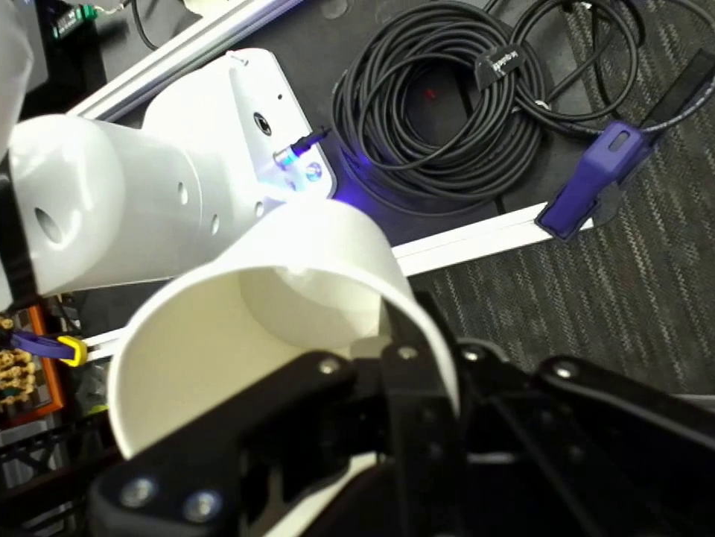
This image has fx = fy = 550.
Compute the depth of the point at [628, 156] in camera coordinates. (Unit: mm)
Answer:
329 mm from the camera.
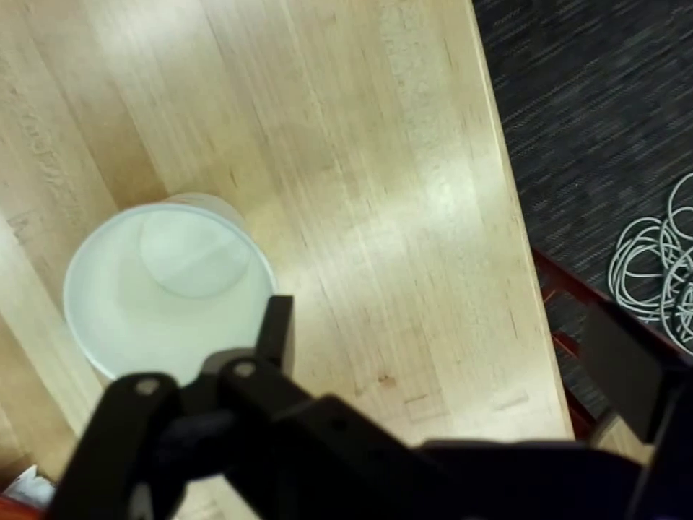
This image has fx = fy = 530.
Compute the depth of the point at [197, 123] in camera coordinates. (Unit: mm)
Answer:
265 mm from the camera.
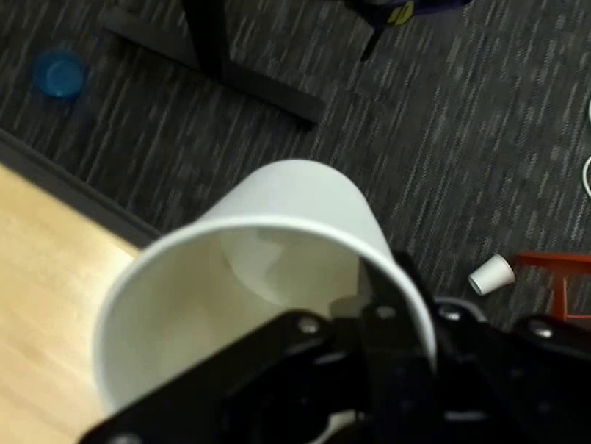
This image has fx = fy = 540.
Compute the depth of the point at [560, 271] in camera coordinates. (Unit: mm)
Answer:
1266 mm from the camera.
